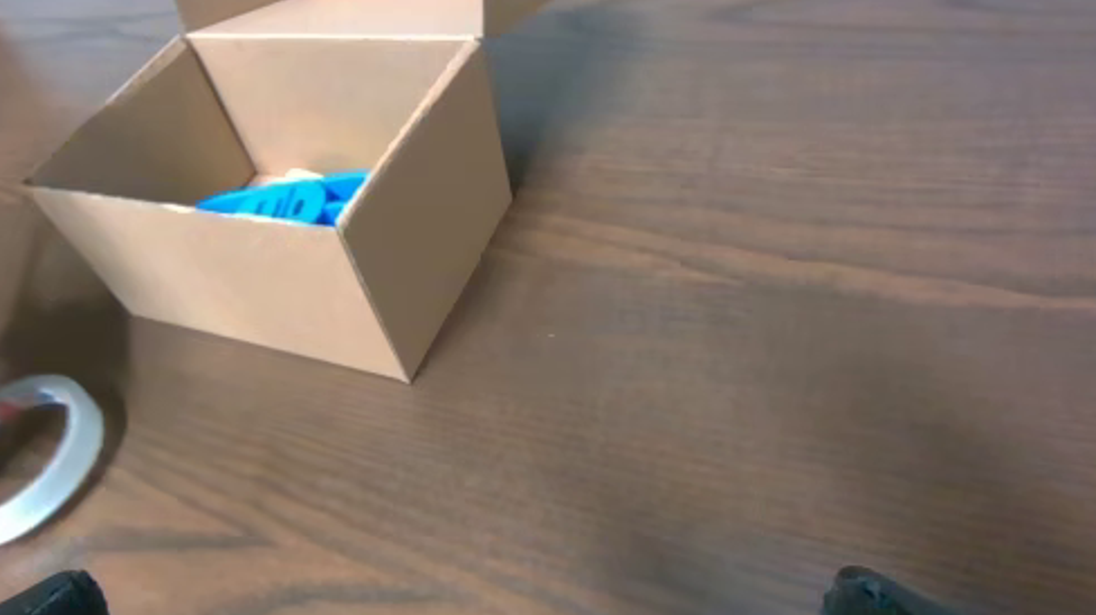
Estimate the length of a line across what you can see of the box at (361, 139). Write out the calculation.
Real size ≈ 21.2 cm
Edge pixels: (130, 83), (507, 175)
Apparent size = sqrt((507 - 130)^2 + (175 - 83)^2) = 388 px
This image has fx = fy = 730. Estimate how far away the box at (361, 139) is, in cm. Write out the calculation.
Depth = focal length * real size / apparent size = 730 * 21.2 / 388 = 39.9 cm
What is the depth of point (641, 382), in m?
0.320
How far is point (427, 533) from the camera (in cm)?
29.8
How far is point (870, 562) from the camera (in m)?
0.252
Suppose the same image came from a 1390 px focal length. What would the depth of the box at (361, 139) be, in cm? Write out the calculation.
Depth = focal length * real size / apparent size = 1390 * 21.2 / 388 = 75.9 cm
